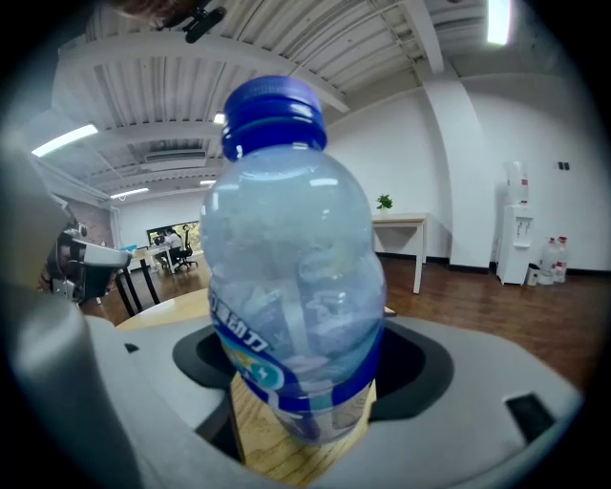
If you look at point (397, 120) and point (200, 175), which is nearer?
point (397, 120)

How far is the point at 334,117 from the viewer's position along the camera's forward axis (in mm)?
2211

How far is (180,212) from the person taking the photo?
159.96 inches

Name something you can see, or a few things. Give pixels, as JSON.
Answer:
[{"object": "bottle", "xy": [291, 276]}]

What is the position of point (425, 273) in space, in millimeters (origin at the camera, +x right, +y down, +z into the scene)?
(1512, 391, 1501)

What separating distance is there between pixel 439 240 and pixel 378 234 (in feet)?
3.201

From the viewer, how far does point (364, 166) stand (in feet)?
7.259

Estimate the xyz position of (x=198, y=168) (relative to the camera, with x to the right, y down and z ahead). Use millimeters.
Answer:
(-3177, -2194, 3421)

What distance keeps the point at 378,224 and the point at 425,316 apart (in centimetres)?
90.2

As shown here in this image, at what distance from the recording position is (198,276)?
2.581 metres

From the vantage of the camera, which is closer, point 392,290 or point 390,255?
point 392,290

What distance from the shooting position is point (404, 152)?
1.678 m

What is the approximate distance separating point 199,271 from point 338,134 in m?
4.207

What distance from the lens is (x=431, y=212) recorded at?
5.383ft

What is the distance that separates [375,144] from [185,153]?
153.72 inches

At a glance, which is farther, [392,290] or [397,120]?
[397,120]

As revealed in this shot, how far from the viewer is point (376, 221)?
1.309 m

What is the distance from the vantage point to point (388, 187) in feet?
6.659
